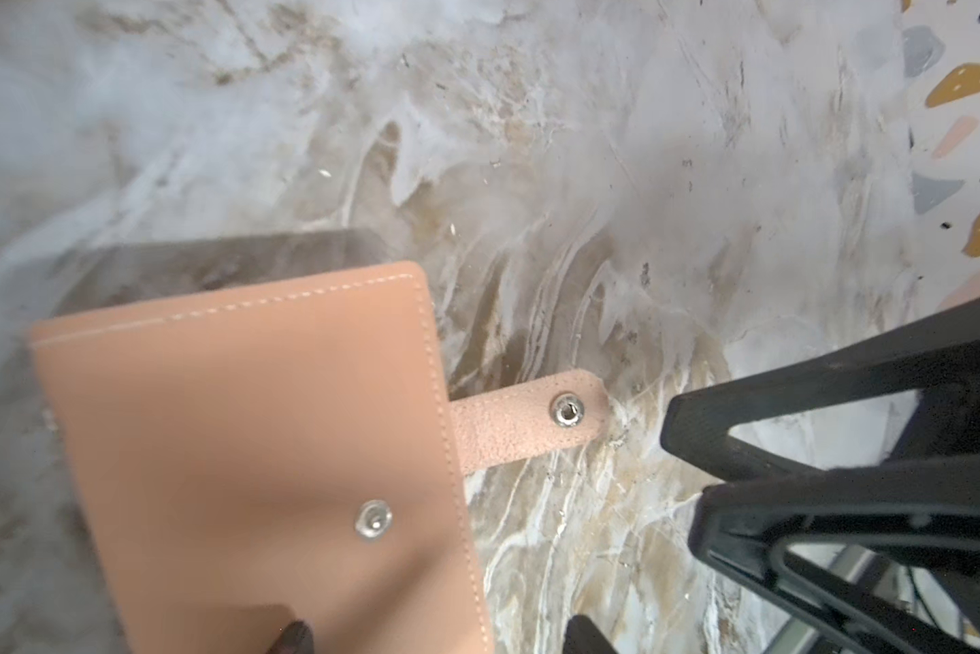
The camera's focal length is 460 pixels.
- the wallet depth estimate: 8.6 centimeters
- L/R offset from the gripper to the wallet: 3.1 centimeters to the left
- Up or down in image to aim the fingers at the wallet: Up
